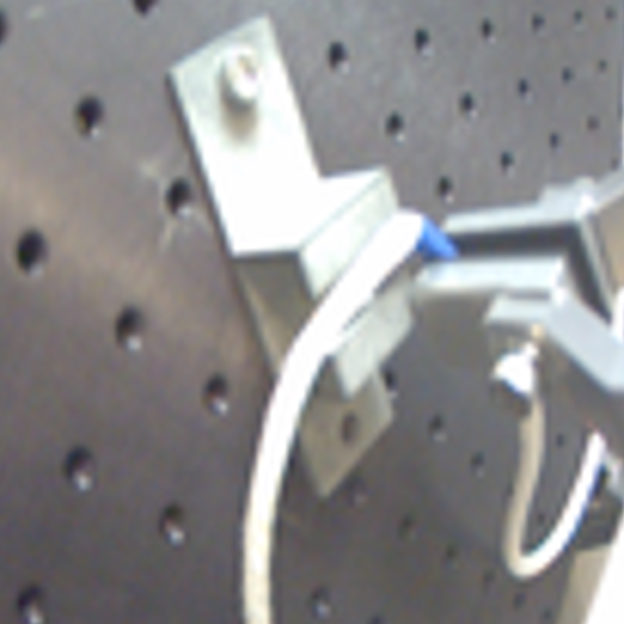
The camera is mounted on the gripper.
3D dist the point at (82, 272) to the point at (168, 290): 20mm
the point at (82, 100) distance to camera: 126mm
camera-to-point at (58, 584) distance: 124mm
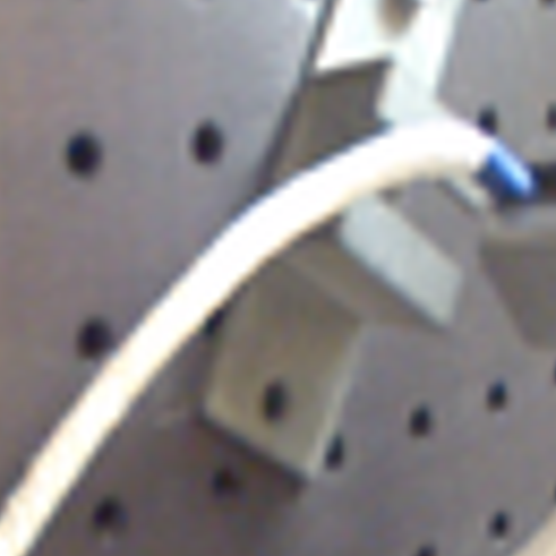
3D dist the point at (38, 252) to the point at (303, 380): 55mm
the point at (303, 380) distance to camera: 175mm
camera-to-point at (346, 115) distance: 163mm
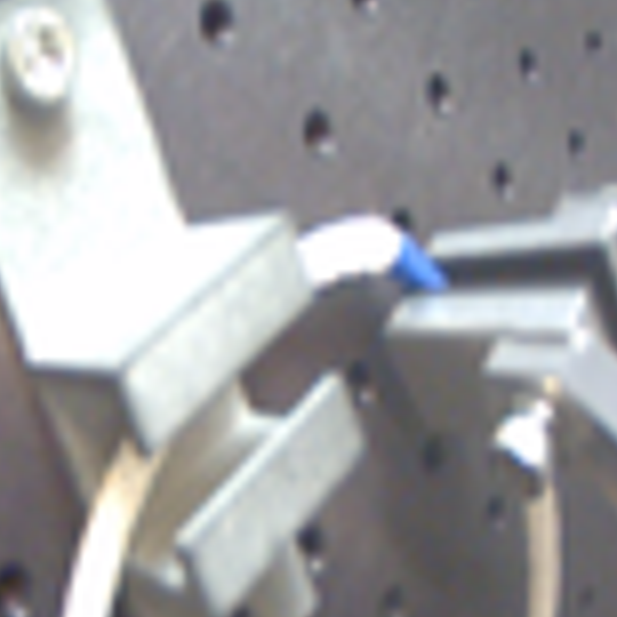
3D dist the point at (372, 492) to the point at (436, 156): 52mm
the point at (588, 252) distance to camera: 117mm
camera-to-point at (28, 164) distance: 107mm
